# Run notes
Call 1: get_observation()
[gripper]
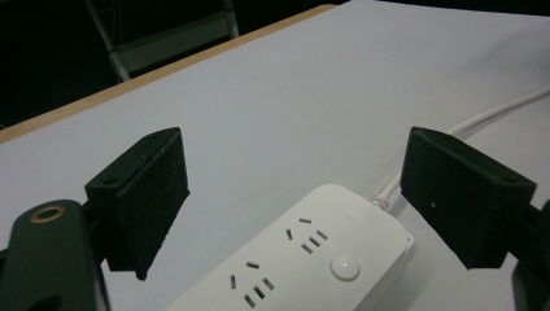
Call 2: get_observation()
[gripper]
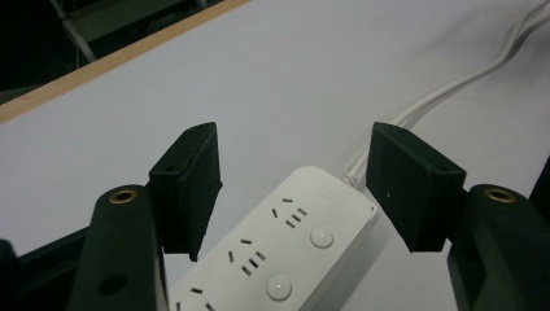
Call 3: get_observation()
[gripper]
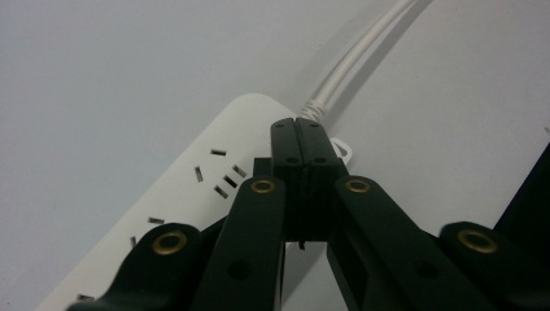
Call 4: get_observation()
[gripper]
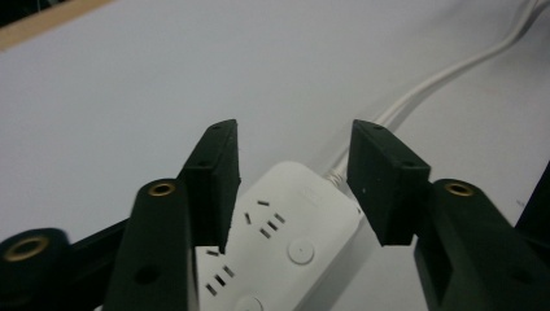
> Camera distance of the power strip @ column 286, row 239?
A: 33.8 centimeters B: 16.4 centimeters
B
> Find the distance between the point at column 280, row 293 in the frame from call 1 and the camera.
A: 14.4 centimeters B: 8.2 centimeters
A
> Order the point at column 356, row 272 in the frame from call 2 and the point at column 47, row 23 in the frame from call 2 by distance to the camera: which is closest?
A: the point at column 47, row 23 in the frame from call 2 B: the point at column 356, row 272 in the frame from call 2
B
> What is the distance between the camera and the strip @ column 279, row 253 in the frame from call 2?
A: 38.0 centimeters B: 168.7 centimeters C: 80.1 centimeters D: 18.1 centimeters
D
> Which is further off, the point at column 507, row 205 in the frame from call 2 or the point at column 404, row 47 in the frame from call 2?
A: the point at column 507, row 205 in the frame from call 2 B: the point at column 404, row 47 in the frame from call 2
B
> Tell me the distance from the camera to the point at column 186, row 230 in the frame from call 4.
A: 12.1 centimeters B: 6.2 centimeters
B
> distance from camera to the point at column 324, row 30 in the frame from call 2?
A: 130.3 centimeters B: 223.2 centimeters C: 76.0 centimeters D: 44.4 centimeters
D
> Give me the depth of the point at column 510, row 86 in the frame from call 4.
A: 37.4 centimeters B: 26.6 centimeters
B
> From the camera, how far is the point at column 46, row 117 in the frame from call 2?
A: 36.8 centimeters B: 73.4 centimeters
A
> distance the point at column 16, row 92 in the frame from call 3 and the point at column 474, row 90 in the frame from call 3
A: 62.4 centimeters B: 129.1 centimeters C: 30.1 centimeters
C
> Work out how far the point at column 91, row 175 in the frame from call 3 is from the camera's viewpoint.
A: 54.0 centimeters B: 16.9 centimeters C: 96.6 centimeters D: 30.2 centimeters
B
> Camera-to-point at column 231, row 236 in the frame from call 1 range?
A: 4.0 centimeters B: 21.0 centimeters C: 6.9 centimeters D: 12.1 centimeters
B
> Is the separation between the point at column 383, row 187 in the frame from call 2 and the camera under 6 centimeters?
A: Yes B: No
B
